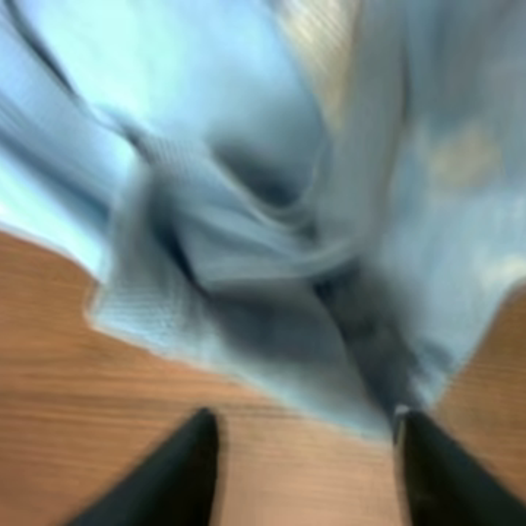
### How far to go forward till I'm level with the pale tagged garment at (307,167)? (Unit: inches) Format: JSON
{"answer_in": 3.7}

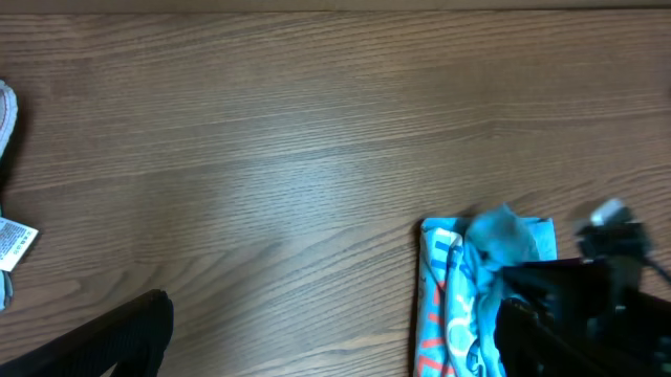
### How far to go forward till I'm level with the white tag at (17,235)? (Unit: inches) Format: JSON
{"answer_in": 6.4}

